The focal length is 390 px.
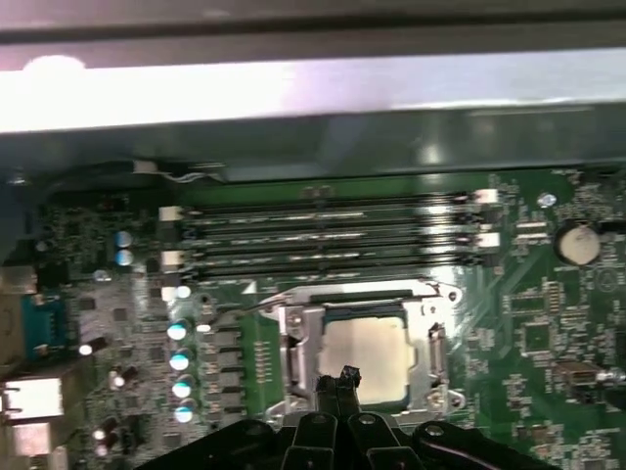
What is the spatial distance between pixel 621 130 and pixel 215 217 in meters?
0.166

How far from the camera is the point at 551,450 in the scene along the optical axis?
0.207 metres

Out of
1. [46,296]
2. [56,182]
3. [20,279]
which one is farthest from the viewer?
[46,296]

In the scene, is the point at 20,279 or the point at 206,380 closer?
the point at 20,279

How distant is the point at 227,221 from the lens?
0.194 meters

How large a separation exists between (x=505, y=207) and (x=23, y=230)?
0.220 m

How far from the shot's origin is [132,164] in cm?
14.6

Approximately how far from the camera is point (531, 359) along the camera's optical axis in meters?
0.205

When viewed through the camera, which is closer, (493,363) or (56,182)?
(56,182)

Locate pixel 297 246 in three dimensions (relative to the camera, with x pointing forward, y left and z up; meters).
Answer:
(0.197, 0.007, -0.003)

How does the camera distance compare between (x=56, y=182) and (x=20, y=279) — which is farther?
(x=20, y=279)

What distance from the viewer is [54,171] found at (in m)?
0.137

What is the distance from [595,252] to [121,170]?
0.740ft

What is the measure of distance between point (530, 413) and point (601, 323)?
0.061m

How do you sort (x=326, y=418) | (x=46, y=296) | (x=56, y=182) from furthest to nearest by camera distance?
(x=46, y=296), (x=56, y=182), (x=326, y=418)

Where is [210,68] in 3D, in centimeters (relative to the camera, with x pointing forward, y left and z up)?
(4.6, 1.2, 2.0)

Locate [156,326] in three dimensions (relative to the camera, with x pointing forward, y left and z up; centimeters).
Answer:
(19.7, 7.9, -4.4)

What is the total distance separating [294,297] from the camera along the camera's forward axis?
0.196 meters

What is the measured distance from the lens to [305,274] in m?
0.198

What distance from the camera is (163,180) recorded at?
18.1cm

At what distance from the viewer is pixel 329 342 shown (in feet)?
0.633

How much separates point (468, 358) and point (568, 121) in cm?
13.7
